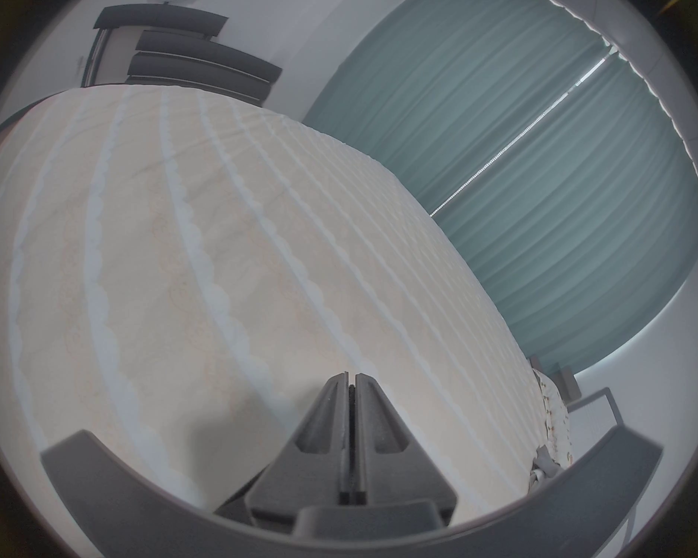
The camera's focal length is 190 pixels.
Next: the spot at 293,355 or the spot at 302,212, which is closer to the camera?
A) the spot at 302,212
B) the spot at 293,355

B) the spot at 293,355

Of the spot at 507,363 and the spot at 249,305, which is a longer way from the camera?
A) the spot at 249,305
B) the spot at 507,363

B) the spot at 507,363

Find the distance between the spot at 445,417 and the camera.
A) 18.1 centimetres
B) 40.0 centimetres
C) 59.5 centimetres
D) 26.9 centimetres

A) 18.1 centimetres

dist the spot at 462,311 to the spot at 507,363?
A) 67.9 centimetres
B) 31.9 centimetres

B) 31.9 centimetres

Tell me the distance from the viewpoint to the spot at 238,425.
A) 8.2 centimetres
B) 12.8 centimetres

A) 8.2 centimetres

